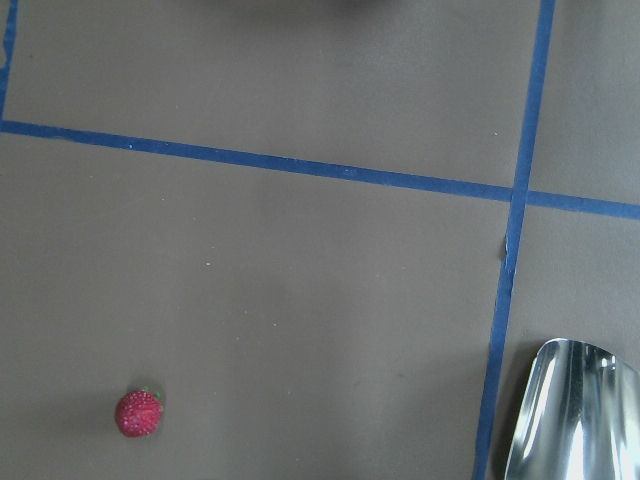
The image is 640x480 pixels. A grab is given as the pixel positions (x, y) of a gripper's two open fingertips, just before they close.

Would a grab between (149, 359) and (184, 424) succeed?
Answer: No

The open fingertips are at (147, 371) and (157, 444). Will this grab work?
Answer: Yes

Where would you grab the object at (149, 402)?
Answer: [[122, 379], [164, 440]]

